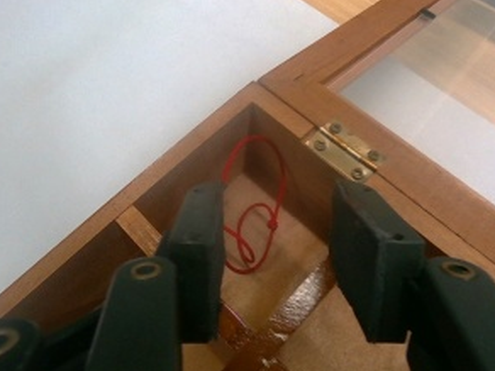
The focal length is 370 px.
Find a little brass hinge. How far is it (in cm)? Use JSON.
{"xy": [339, 146], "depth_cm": 12.6}
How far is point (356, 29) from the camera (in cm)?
15.9
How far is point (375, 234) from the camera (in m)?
0.072
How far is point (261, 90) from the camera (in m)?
0.136
